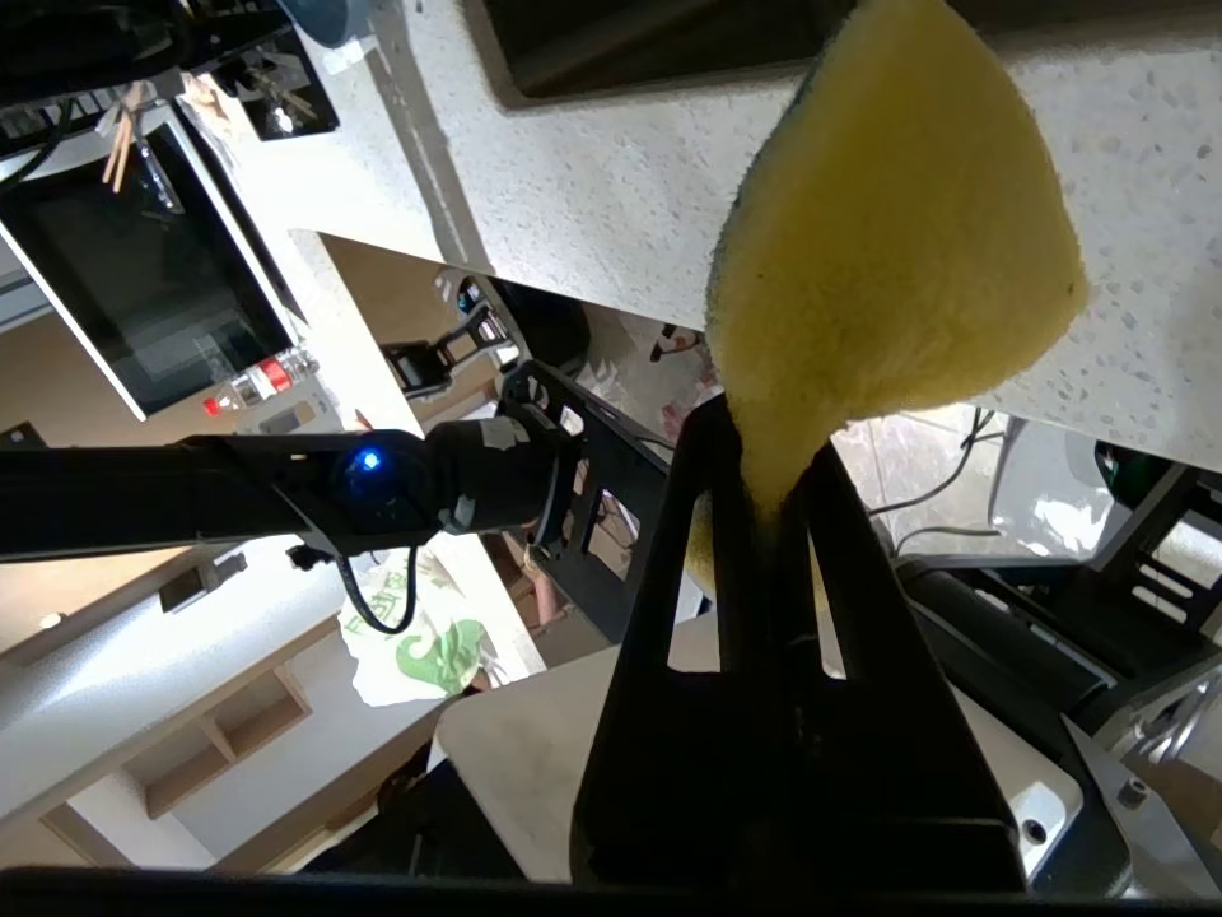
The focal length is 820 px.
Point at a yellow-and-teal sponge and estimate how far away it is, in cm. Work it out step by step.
Pixel: (886, 254)
Opposite edges: (776, 124), (950, 404)
Apparent span = sqrt((950 - 776)^2 + (404 - 124)^2) = 330 px
Real span ≈ 4.5 cm
Depth = focal length * real span / apparent span = 820 * 4.5 / 330 = 11.2 cm
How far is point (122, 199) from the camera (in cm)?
111.2
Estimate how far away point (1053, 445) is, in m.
1.040
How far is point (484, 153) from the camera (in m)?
0.445
